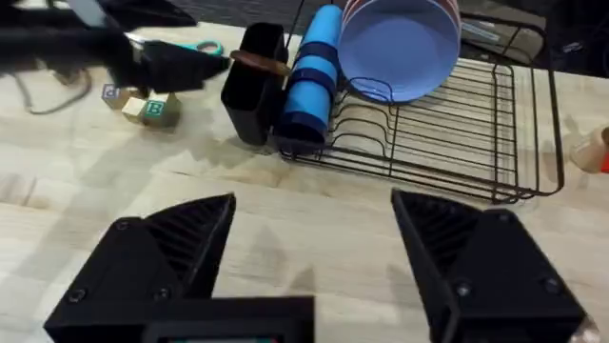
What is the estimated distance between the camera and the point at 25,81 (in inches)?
24.08

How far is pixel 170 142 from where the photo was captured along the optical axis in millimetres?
563

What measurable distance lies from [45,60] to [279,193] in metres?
0.320

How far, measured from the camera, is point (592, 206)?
1.740ft

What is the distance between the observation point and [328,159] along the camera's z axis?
1.820ft

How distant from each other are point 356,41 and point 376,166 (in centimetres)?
19.5

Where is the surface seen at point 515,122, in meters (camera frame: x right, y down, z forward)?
(0.349, -0.075, 0.589)

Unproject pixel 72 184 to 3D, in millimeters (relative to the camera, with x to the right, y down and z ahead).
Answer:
(-359, 27, 529)

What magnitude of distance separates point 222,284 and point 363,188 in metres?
0.245

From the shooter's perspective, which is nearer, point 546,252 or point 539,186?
point 546,252

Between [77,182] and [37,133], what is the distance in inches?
4.82

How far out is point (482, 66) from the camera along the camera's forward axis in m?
0.645

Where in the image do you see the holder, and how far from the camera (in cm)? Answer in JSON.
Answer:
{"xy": [252, 90], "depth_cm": 52.4}

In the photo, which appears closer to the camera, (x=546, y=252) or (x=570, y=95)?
(x=546, y=252)

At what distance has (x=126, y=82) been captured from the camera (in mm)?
367

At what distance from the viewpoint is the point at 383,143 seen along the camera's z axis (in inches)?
22.43

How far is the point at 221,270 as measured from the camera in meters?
0.480

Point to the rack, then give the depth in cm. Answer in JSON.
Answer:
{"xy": [447, 134], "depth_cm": 57.9}

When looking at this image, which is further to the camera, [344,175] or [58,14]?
[344,175]
